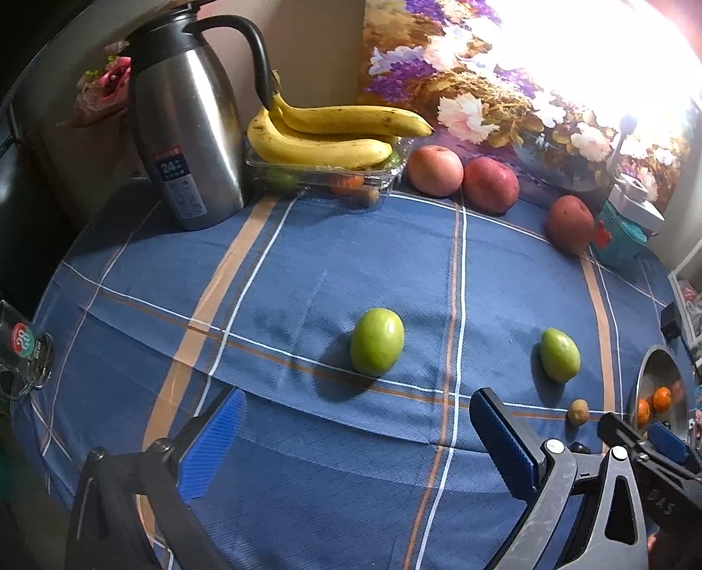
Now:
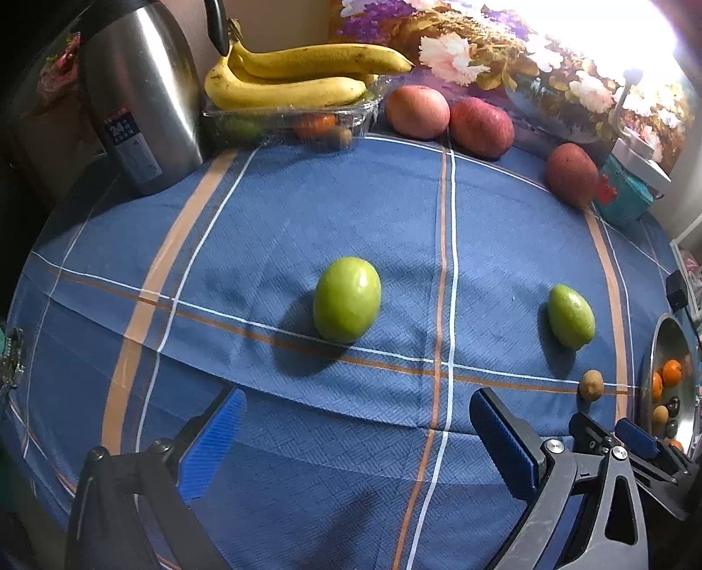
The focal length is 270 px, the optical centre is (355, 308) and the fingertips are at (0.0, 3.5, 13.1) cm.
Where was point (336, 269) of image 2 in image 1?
[371, 318]
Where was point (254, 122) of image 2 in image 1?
[292, 174]
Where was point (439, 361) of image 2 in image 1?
[447, 391]
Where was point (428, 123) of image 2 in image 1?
[444, 183]
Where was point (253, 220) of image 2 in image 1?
[296, 268]
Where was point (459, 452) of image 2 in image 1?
[462, 465]
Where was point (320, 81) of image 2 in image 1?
[353, 143]
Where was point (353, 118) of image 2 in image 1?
[381, 182]
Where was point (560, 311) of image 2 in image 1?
[550, 351]
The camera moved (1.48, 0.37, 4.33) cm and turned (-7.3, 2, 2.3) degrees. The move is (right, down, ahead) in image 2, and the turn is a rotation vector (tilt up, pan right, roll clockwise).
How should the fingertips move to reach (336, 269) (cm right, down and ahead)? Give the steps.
In image 1: (371, 318)
Lens distortion: small
Corrected for the turn = (371, 318) rotated by (7.3, -2, -2.3) degrees = (361, 283)
Parallax in x = 361 - 336 = 25 px
Pixels from centre = 361 - 355 = 6 px
Depth = (focal length · move right - pixels from centre · move ahead) / parallax = (270 · 1.48 - 6 · 4.33) / 25 = (399.6 - 25.98) / 25 = 373.62 / 25 = 14.9 cm
Right of the camera = (x - centre x) · depth / focal length = (336 - 355) · 14.9 / 270 = -1.0 cm
Down from the camera = (y - centre y) · depth / focal length = (269 - 308) · 14.9 / 270 = -2.2 cm
Offset = (right, down, depth) - fingertips = (-1.0, -2.2, 14.9) - (0.0, 3.5, 13.1) = (-1.0, -5.7, 1.8) cm
Between the fingers? no
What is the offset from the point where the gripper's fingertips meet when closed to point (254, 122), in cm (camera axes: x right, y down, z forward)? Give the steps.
In image 1: (292, 174)
Lens distortion: too large to triangulate
Depth by eye ≈ 20.6 cm
Right of the camera ≈ -10.0 cm
Down from the camera ≈ -18.5 cm
Offset = (right, down, depth) - fingertips = (-10.0, -18.5, 20.6) - (0.0, 3.5, 13.1) = (-10.0, -22.0, 7.5) cm
Between the fingers? no
